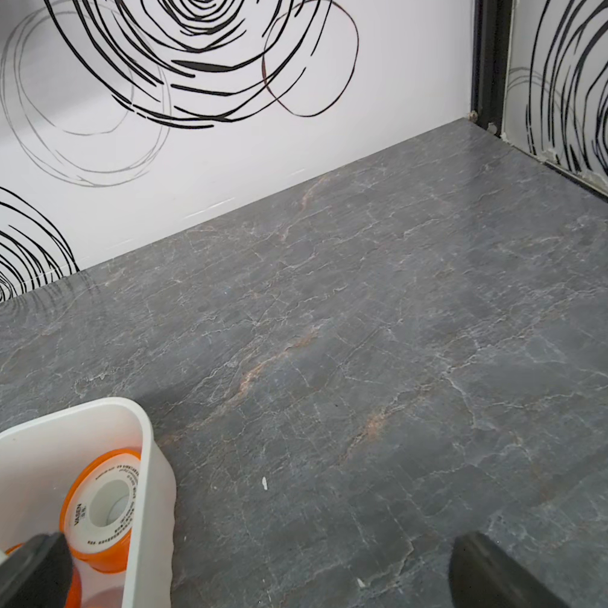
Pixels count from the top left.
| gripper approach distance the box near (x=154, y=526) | 96 mm |
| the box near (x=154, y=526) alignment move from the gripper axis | Left by 61 mm, down by 113 mm |
